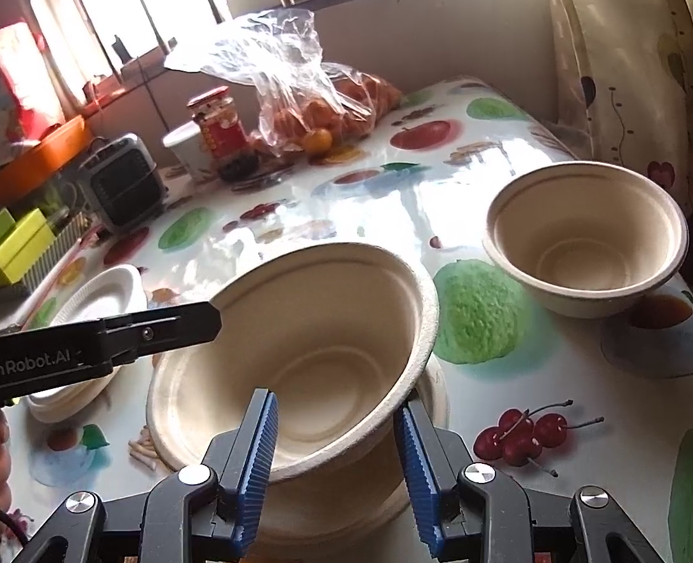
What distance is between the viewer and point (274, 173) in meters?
0.53

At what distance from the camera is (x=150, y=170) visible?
53.5 centimetres

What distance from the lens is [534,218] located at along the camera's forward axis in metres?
0.25

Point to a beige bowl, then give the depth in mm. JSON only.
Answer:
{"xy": [319, 356], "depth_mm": 191}

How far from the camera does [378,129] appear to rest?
54.2 cm

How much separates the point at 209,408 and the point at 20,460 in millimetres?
280

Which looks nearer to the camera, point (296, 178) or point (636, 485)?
point (636, 485)

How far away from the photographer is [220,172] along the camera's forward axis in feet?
1.80

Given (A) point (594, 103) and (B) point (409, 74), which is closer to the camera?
(A) point (594, 103)

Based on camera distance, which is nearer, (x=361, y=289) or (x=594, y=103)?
(x=361, y=289)

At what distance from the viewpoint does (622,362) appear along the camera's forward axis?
0.17 metres

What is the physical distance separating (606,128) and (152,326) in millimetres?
556

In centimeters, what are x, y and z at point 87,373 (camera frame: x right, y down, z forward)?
(-7.8, 2.7, 9.7)

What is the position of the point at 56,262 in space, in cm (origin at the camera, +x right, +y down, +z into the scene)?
(-55.6, -4.2, 60.0)

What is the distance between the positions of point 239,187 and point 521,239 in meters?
0.40

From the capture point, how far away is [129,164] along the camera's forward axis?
504mm

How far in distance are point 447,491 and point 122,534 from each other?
0.07 metres

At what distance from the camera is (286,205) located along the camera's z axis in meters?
0.43
